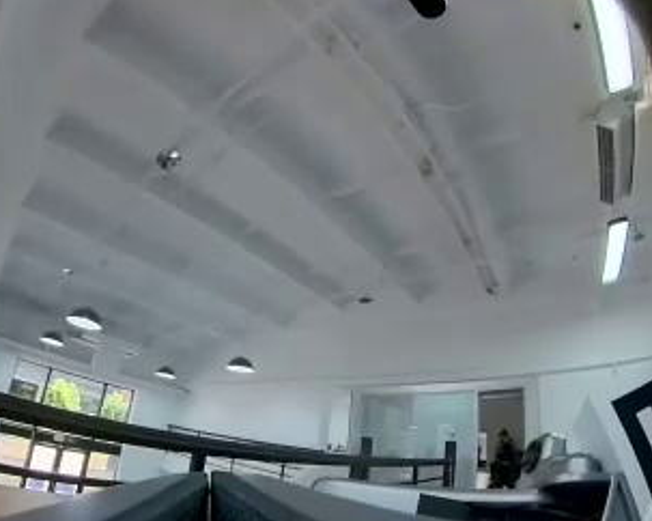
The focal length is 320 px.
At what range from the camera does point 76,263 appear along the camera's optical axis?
4765 millimetres

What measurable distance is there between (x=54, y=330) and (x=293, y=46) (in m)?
6.867

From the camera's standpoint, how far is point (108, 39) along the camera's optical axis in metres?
2.049

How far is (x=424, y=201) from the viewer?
4.038 meters

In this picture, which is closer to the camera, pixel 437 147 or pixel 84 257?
pixel 437 147

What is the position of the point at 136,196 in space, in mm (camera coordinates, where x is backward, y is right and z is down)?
(-3826, -2420, -933)

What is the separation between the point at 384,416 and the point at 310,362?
2.097 meters

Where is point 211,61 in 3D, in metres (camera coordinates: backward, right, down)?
(-2.505, -0.839, -1.723)

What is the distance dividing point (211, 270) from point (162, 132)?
2947 millimetres

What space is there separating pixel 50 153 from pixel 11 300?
4207 millimetres

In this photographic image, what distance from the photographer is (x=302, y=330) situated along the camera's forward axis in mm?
6736

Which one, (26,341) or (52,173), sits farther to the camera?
(26,341)

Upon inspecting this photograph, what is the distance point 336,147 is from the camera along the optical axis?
339.8cm

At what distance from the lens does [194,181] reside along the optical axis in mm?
3758

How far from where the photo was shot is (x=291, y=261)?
17.228 feet

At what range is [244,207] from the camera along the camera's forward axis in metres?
4.224

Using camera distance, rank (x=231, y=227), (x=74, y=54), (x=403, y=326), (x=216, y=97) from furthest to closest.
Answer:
(x=403, y=326), (x=231, y=227), (x=216, y=97), (x=74, y=54)

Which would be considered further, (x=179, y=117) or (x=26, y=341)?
(x=26, y=341)

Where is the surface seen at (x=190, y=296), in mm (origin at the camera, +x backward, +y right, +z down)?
(-5880, -2573, 649)

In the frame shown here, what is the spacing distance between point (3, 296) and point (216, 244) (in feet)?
16.375

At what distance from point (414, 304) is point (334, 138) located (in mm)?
3821

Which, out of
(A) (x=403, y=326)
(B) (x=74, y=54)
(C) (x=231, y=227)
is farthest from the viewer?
(A) (x=403, y=326)

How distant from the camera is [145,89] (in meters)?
2.632
